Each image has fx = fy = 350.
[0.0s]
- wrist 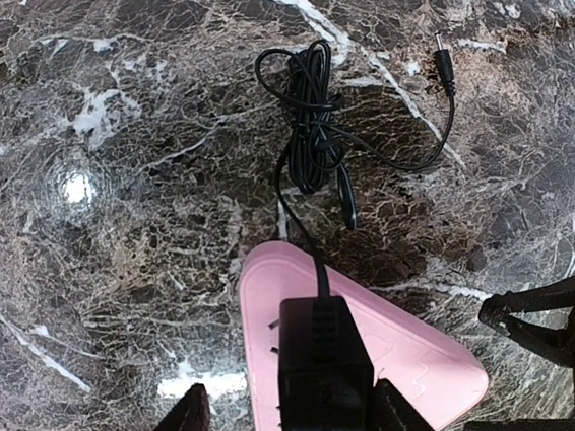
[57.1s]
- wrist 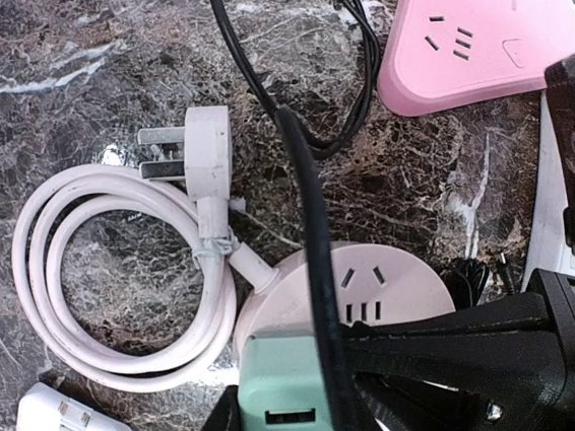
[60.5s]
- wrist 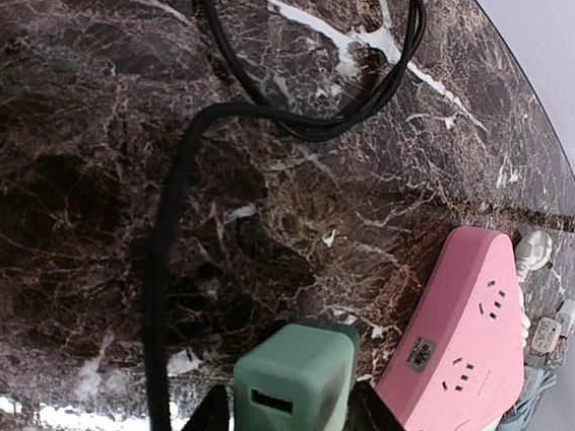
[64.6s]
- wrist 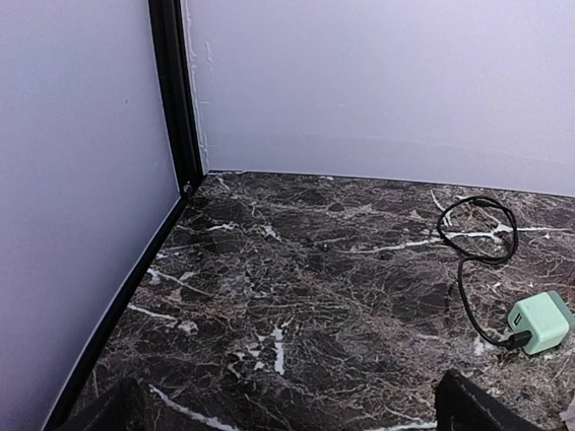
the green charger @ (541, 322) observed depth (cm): 20.0
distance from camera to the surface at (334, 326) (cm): 24.7
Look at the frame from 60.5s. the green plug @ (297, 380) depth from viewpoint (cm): 8.4
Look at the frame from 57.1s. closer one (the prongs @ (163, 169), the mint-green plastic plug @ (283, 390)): mint-green plastic plug
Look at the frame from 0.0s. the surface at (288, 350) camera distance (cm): 9.3
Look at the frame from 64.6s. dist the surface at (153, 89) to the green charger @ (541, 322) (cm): 45.2
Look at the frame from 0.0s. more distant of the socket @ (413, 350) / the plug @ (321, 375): socket
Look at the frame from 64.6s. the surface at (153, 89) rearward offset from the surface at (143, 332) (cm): 13.6
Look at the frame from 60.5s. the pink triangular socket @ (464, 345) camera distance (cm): 14.7
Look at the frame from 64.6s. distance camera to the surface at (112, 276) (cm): 30.9
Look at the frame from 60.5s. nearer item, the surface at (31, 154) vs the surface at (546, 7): surface at (31, 154)
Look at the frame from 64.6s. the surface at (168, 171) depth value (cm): 43.0
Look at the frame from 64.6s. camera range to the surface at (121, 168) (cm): 32.8
